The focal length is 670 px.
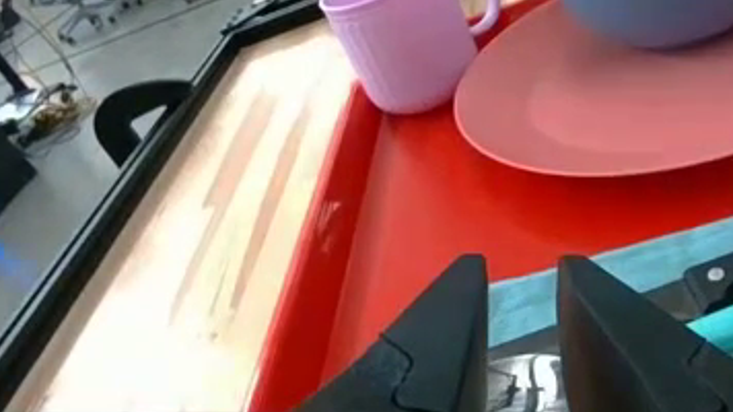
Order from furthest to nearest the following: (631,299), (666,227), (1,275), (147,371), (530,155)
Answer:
1. (1,275)
2. (147,371)
3. (530,155)
4. (666,227)
5. (631,299)

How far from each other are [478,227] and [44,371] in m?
0.273

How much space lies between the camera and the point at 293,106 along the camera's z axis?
58.7cm

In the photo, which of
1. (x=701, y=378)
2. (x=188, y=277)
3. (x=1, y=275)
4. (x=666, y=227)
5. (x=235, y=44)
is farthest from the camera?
(x=1, y=275)

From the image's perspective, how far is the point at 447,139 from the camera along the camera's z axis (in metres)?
0.422

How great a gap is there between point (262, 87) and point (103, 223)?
0.660 feet

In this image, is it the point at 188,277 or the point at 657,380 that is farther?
the point at 188,277

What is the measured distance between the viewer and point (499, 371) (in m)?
0.256

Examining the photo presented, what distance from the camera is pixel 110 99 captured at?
25.93 inches

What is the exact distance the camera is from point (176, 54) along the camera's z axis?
3927mm

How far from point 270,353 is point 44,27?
5562 mm

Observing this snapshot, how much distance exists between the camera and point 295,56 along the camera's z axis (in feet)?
2.267

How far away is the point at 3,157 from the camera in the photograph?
134.79 inches

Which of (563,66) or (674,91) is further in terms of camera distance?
(563,66)

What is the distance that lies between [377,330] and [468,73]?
0.195m

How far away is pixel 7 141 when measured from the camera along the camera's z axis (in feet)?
11.329

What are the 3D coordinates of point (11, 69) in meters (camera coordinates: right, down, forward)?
(-2.102, -0.830, 4.313)

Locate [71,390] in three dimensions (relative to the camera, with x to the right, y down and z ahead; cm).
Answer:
(-16.0, 10.1, 40.0)

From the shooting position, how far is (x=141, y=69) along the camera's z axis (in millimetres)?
3976

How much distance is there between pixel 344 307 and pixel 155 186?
0.288m

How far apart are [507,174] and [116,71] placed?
4.187 metres

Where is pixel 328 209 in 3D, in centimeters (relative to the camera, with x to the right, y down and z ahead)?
(-2.0, 0.1, 39.0)

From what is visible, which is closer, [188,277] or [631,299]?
[631,299]
